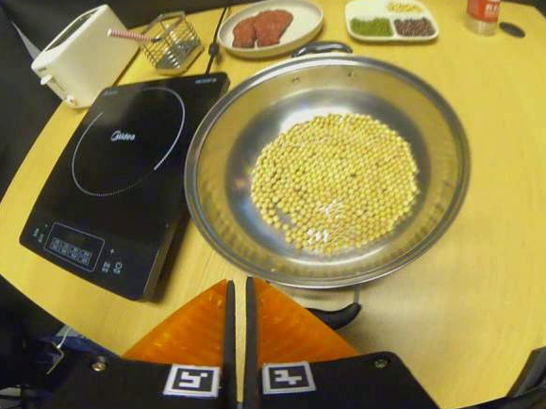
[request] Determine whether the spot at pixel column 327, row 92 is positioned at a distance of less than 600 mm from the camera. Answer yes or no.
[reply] Yes
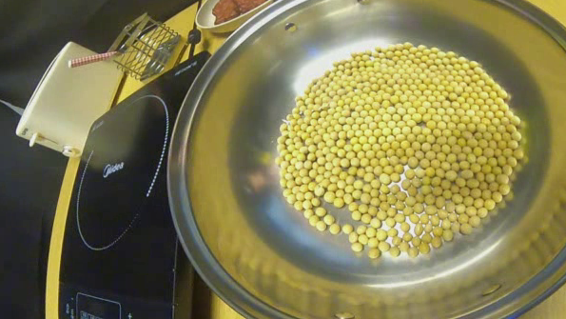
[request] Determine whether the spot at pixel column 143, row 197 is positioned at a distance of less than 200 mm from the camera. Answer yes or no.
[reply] No
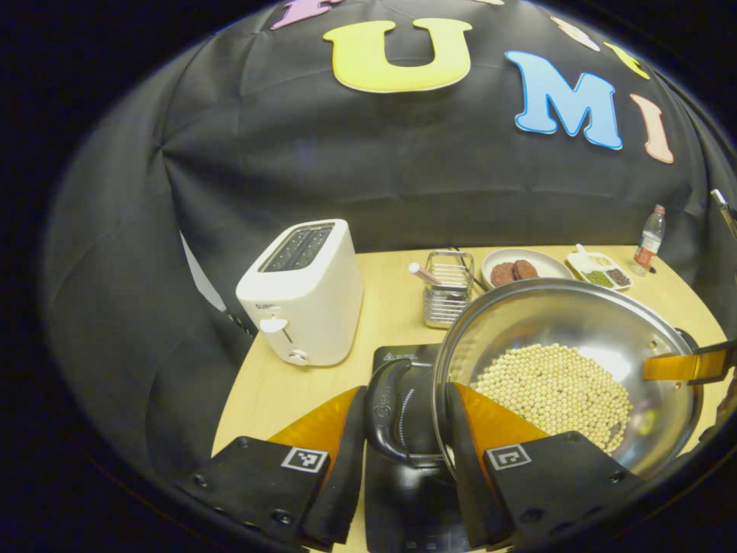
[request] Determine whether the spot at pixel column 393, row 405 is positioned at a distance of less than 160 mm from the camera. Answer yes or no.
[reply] Yes
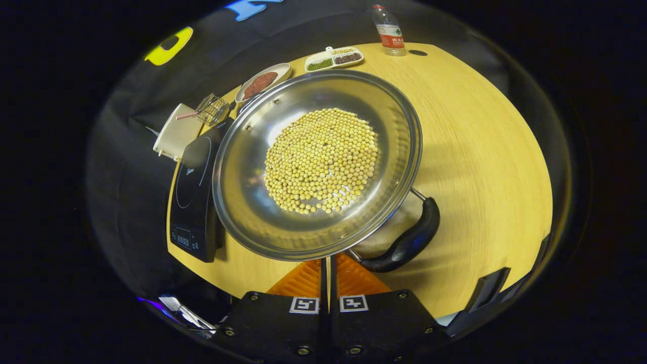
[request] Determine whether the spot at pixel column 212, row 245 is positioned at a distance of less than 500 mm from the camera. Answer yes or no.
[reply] Yes
